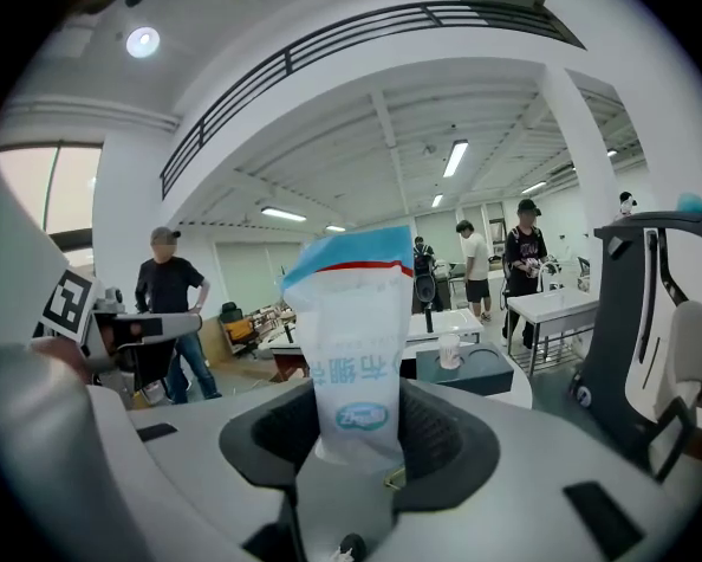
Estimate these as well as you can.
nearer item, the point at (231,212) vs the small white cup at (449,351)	the small white cup at (449,351)
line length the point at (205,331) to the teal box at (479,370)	4.44 m
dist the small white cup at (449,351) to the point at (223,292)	4.83 m
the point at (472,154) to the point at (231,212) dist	5.29 m
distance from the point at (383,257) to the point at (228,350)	4.72 m
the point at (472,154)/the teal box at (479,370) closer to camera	the teal box at (479,370)
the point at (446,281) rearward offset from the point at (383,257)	3.19 m
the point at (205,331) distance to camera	3.12 m
